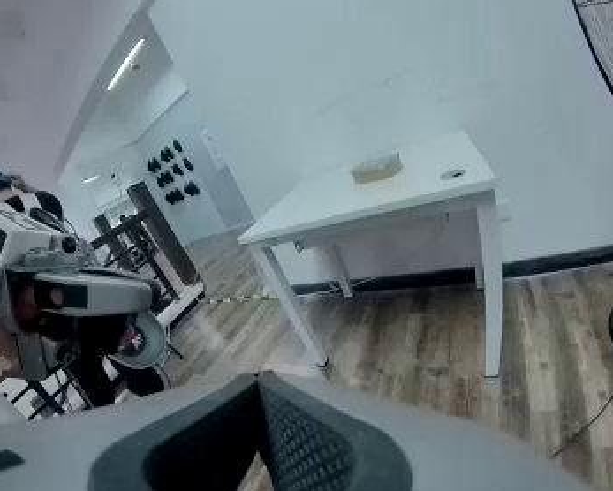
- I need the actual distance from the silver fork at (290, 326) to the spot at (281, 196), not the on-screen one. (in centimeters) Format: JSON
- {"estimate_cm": null}
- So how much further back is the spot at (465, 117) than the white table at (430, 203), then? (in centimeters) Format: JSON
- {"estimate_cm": 32.1}
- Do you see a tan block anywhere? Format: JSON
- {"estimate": true}
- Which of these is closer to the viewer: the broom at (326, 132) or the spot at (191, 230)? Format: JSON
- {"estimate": null}
